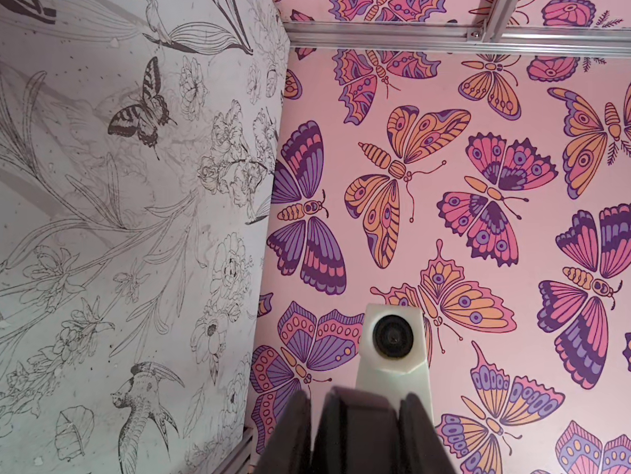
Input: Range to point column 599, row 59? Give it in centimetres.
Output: Estimated at 60.6 cm.
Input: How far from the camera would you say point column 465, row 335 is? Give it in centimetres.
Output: Around 62.9 cm.
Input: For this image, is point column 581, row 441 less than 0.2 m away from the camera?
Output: No.
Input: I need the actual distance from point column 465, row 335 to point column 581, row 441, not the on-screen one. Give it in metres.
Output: Just about 0.242 m.
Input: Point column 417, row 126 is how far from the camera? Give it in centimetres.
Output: Its depth is about 67.6 cm.
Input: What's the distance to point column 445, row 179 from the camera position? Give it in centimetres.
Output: Looks like 65.7 cm.
